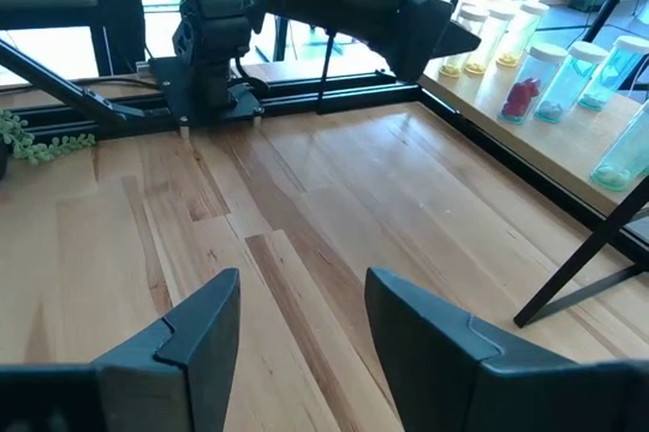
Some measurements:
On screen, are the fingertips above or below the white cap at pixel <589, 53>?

Below.

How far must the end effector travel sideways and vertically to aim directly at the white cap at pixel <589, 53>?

Right by 24.2cm; up by 6.9cm.

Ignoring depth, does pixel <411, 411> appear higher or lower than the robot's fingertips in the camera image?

Lower.

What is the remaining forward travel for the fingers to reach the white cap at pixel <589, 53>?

23.8cm.

